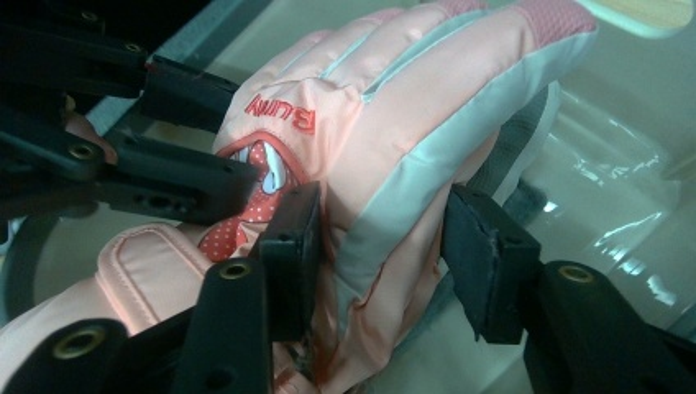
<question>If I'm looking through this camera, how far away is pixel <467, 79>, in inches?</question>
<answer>3.3</answer>
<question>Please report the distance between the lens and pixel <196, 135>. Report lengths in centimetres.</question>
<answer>18.2</answer>
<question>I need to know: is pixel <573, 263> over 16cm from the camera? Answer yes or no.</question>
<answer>no</answer>
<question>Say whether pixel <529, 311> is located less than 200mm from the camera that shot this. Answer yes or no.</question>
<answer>yes</answer>
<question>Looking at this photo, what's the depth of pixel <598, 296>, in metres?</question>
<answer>0.061</answer>
